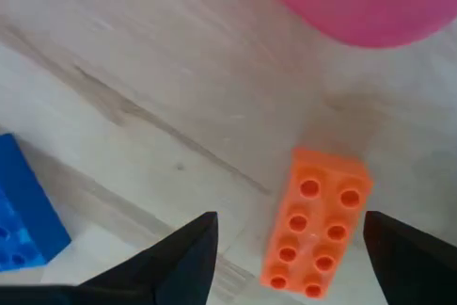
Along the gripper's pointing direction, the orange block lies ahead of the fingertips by 13 mm.
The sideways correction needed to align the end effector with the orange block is 12 mm to the right.
